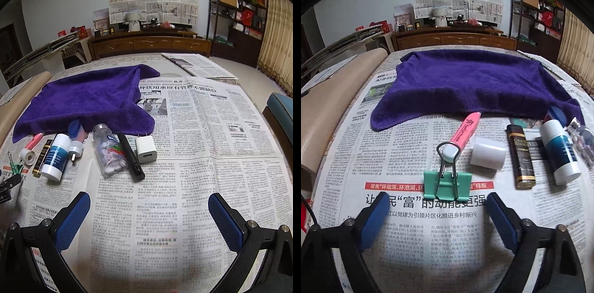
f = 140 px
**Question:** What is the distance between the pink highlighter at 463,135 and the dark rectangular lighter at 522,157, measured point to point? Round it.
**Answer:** 7 cm

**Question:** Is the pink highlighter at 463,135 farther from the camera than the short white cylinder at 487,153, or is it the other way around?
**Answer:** The pink highlighter

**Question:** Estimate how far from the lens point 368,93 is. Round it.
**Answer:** 24 cm

